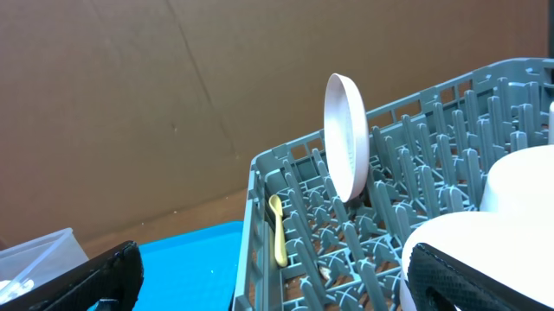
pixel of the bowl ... (468, 250)
